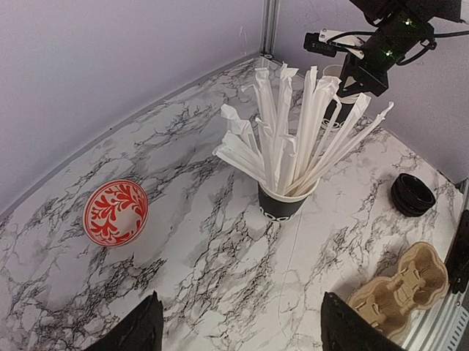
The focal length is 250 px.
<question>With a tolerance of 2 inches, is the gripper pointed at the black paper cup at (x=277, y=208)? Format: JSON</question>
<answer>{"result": false}</answer>
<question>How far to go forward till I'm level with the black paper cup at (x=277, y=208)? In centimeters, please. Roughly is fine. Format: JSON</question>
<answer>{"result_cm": 23}</answer>
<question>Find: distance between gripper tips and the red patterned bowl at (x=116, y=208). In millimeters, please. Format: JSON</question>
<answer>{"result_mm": 365}</answer>
